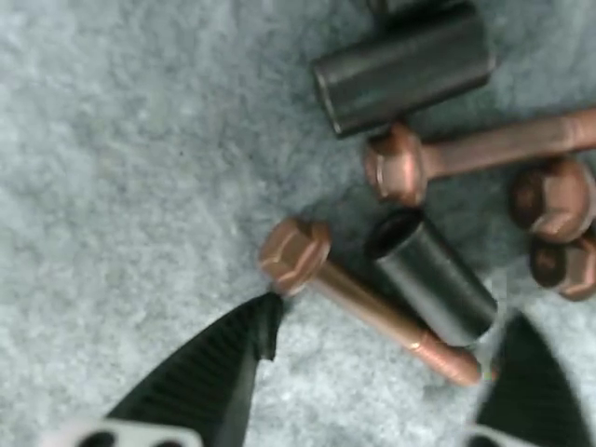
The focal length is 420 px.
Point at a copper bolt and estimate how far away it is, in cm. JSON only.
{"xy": [400, 163], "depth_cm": 8.9}
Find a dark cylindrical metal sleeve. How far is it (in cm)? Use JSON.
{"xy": [406, 247], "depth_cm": 9.4}
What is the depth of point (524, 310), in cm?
11.3
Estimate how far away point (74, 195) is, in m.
0.097
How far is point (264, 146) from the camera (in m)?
0.094
